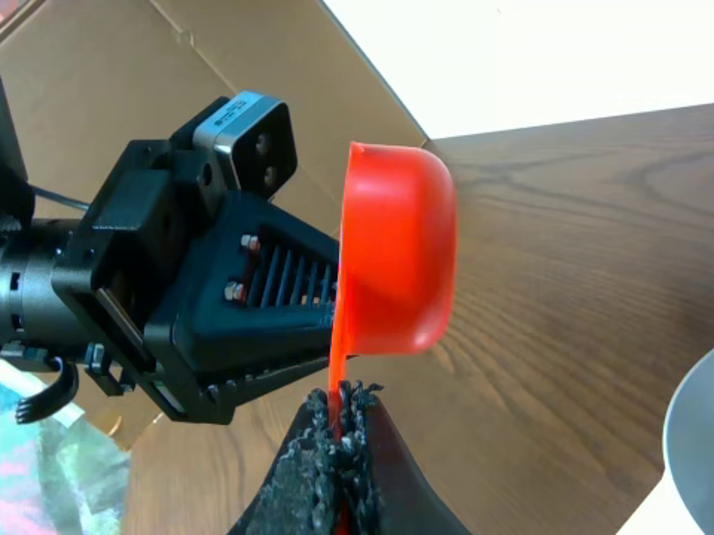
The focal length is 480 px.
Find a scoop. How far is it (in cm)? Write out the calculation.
Pixel: (399, 207)
Endpoints: (338, 273), (452, 283)
Size in the image = √((452 - 338)² + (283 - 273)²) = 114 px
Actual size ≈ 2.6 cm
Depth = focal length × actual size / size in the image = 480 × 2.6 / 114 = 10.9 cm
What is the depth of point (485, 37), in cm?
61.7
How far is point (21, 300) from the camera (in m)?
0.162
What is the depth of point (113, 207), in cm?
14.2
